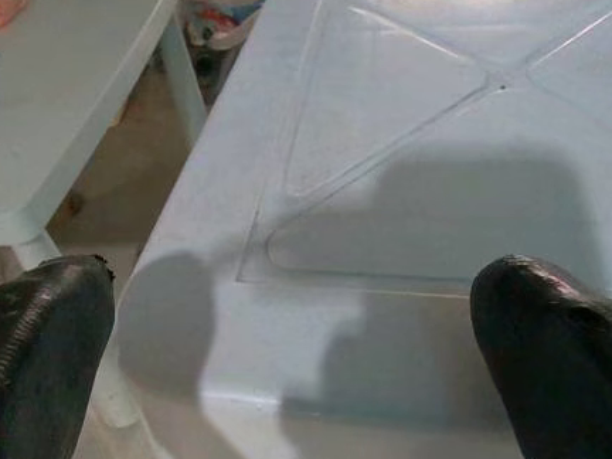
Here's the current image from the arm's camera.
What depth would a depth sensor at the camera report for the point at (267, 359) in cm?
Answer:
About 11.2 cm.
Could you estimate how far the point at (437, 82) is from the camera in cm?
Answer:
About 18.2 cm.
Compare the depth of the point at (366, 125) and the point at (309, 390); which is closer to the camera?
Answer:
The point at (309, 390).
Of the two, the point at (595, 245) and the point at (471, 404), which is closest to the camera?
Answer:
The point at (471, 404).
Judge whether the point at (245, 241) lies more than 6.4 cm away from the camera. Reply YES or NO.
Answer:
YES.
